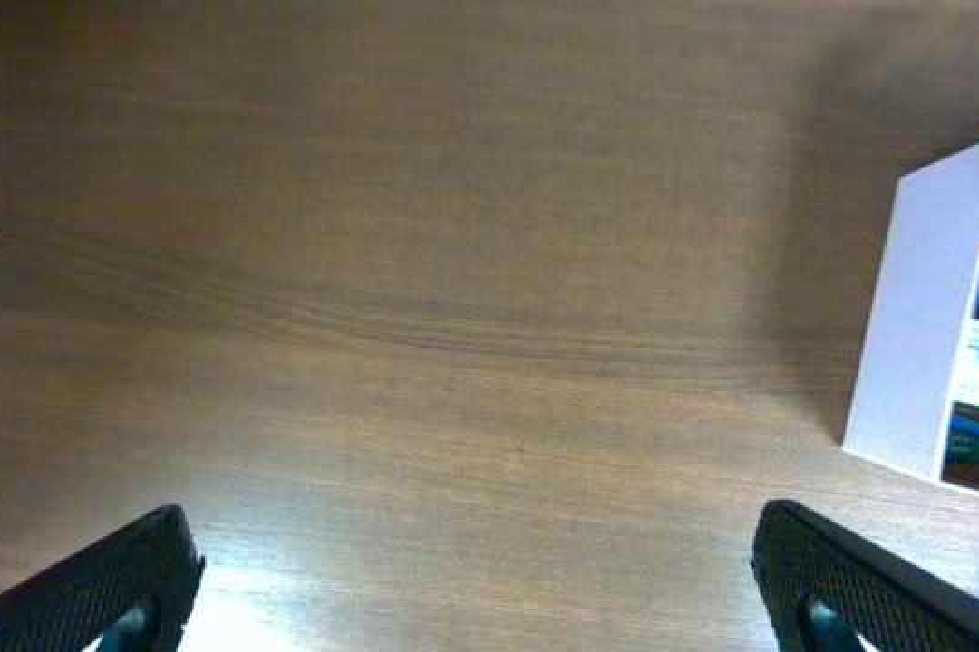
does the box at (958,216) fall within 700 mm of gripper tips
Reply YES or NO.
YES
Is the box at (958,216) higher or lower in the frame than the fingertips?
higher
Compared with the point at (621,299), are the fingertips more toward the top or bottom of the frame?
bottom
